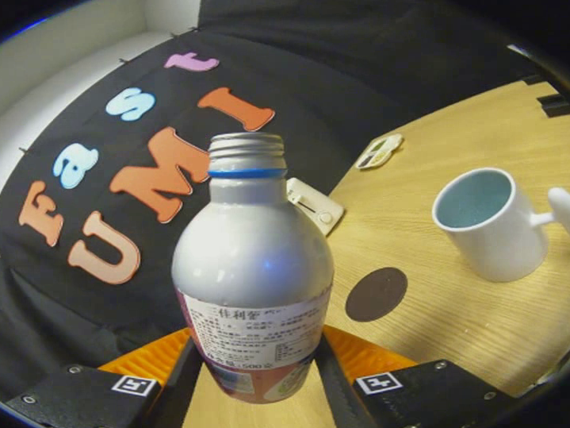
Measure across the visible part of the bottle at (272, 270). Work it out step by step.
Real size ≈ 5.7 cm
Edges: (175, 251), (331, 282)
Size in the image = √((331 − 175)² + (282 − 251)²) = 159 px
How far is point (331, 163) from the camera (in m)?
0.707
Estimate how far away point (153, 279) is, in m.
0.781
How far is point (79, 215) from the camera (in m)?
0.732
